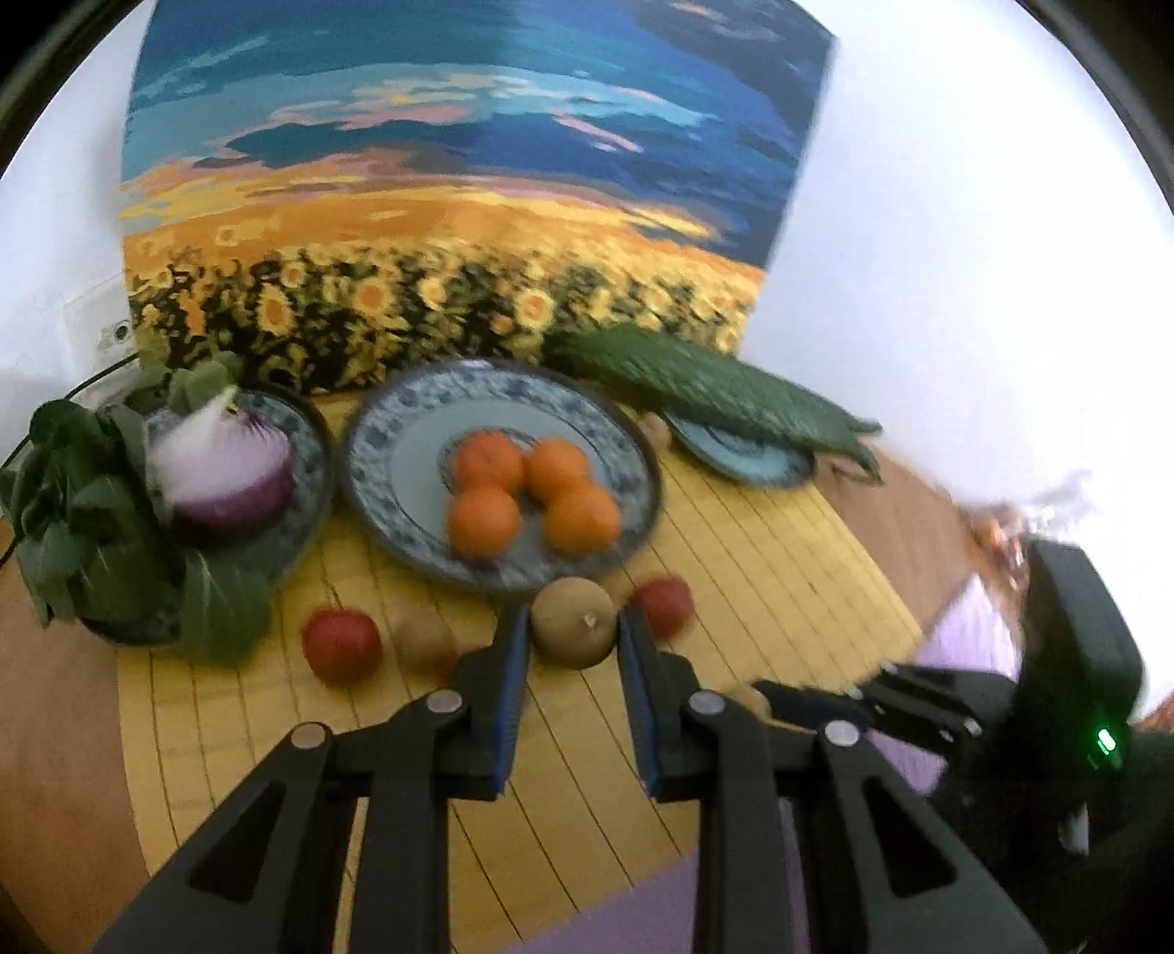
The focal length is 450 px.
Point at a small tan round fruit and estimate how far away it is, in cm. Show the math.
Position in the image: (572, 614)
Edges: (573, 577), (573, 668)
Size in the image = 668 - 577 = 91 px
Real size ≈ 2.4 cm
Distance from the camera = focal length · real size / size in the image = 450 · 2.4 / 91 = 11.9 cm
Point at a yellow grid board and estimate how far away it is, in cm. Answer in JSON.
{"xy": [792, 601], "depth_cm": 24.0}
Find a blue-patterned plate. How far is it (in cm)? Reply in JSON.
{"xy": [401, 442], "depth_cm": 23.7}
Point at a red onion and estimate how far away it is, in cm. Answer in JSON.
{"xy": [221, 468], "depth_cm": 13.8}
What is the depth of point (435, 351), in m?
0.279
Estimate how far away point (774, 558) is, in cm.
26.0
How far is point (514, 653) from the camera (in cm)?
9.5
